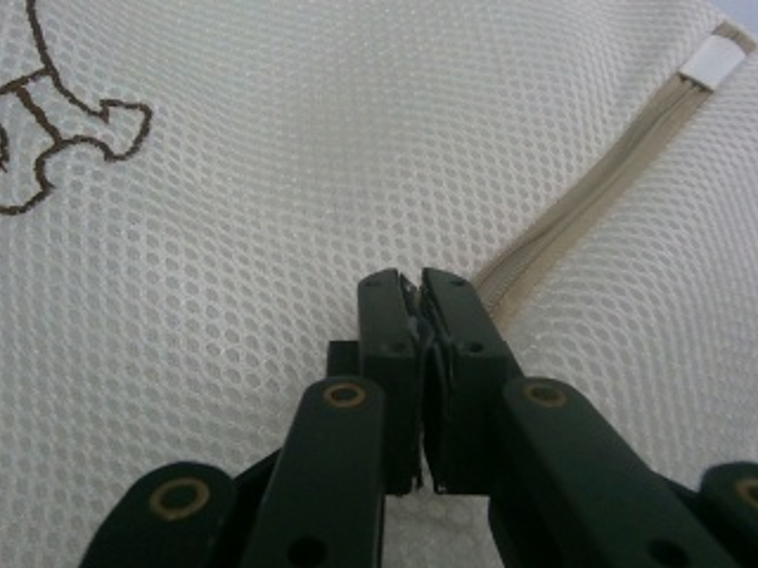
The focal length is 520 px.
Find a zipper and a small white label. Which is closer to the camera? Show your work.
Zipper: pixel (505, 282), depth ≈ 11.1 cm
Small white label: pixel (721, 55), depth ≈ 17.4 cm
Compare the depths: 11.1 < 17.4
Closer to the camera: zipper
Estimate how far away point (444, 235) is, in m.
0.117
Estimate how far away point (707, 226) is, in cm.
13.8
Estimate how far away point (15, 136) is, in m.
0.122
